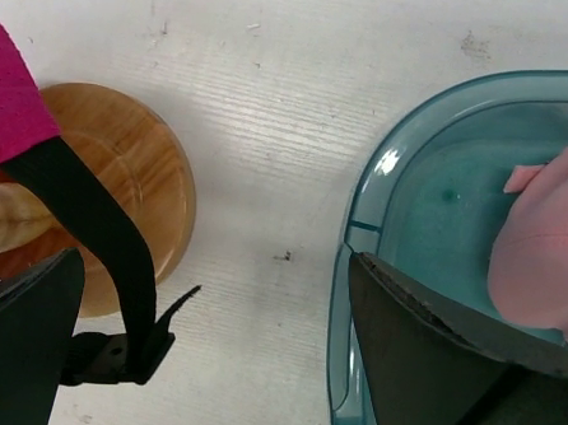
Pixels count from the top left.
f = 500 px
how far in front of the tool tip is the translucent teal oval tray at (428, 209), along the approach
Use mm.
112 millimetres.
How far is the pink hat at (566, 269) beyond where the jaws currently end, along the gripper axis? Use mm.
36 millimetres.
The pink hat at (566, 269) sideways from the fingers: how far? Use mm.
Right by 150 millimetres.
